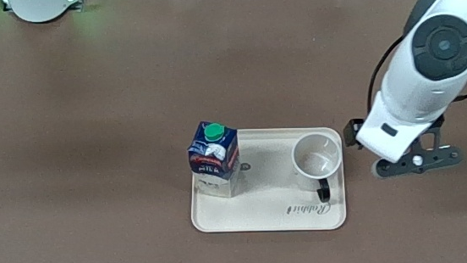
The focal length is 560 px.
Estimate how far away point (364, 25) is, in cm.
126.4
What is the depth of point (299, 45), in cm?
123.5
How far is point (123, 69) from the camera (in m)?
1.237
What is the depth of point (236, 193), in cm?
112.9
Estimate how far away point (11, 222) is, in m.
1.119
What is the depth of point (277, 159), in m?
1.145
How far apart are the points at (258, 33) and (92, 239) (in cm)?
57.2
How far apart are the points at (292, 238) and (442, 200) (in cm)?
31.1
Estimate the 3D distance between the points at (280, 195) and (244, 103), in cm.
22.4
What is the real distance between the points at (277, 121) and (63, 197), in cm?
46.7
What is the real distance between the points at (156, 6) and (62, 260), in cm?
61.5
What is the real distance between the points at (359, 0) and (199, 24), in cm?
37.2
